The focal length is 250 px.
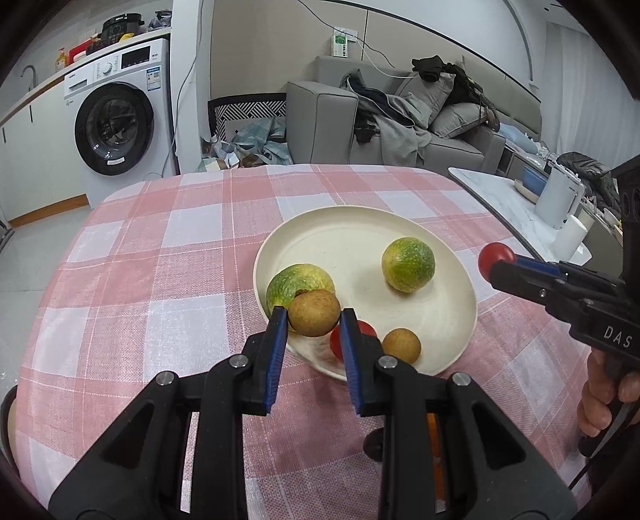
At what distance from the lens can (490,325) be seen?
189 mm

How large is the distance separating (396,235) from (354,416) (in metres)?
0.194

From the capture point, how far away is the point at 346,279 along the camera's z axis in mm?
218

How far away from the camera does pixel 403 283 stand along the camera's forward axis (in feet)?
0.625

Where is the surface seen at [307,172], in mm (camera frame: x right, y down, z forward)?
(-9, -127, 387)

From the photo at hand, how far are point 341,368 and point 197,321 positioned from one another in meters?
0.116

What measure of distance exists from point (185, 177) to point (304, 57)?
146.8 cm

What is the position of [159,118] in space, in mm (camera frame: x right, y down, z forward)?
(-705, -606, 849)

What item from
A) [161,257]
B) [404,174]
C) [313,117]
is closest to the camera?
[161,257]

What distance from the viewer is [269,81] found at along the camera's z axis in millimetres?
1325

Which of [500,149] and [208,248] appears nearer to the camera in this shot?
[208,248]

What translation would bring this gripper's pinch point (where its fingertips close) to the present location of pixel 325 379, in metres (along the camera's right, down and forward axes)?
(0.009, 0.054, 0.022)

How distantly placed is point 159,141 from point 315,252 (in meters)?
1.125

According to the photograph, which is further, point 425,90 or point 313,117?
point 425,90

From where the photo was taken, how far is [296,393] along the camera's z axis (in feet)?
0.469

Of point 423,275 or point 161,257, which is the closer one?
point 423,275

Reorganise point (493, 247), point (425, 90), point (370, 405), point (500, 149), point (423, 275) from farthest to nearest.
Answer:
point (500, 149)
point (425, 90)
point (423, 275)
point (493, 247)
point (370, 405)

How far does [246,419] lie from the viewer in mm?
125

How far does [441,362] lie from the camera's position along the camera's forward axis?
0.144 metres

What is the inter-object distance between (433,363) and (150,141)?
1.259 meters

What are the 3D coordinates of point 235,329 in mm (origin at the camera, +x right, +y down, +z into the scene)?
(-59, 60, 175)

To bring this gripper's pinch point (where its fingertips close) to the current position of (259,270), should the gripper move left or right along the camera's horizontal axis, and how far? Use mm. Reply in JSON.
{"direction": "left", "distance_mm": 42}

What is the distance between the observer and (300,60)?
4.147 feet

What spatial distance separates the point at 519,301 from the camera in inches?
8.39

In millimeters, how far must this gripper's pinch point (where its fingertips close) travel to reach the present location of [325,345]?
51

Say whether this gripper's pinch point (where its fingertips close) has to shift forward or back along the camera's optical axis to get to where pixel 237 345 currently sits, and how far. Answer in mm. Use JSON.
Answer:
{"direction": "forward", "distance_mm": 35}

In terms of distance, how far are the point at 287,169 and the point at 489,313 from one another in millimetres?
356
